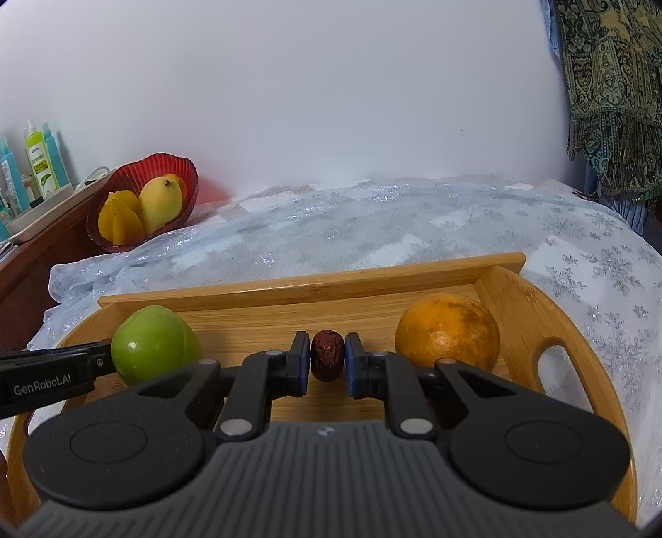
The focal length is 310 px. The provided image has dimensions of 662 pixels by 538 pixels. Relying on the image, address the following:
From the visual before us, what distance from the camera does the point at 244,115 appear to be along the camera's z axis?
50.0 cm

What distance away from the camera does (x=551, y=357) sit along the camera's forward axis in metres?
0.152

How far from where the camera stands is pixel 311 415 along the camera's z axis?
153 millimetres

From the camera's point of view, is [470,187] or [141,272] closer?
[141,272]

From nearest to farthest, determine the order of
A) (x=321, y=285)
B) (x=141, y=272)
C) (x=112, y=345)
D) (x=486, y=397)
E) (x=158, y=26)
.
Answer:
(x=486, y=397)
(x=112, y=345)
(x=321, y=285)
(x=141, y=272)
(x=158, y=26)

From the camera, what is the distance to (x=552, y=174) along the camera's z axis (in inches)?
19.66

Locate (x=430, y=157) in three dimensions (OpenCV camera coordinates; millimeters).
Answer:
(184, -204, 522)

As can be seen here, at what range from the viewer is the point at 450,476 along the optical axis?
1.64 inches

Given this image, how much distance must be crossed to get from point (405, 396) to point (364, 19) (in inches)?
21.68

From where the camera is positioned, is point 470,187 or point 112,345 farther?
point 470,187

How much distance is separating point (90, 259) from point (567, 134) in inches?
34.08

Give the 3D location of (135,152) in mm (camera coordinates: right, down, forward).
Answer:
(-428, -254, 542)

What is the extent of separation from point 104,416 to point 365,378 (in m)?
0.078

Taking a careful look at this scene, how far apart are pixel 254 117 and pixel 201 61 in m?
0.161

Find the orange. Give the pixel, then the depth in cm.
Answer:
(447, 331), 12.7 cm

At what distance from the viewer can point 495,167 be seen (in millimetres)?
514

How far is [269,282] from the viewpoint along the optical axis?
0.229 m

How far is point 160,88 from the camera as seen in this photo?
464 mm
